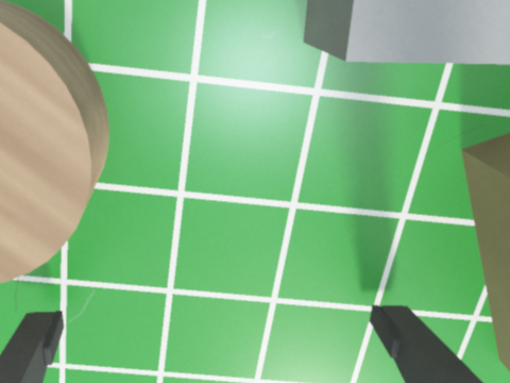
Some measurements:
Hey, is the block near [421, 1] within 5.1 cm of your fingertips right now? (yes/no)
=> No
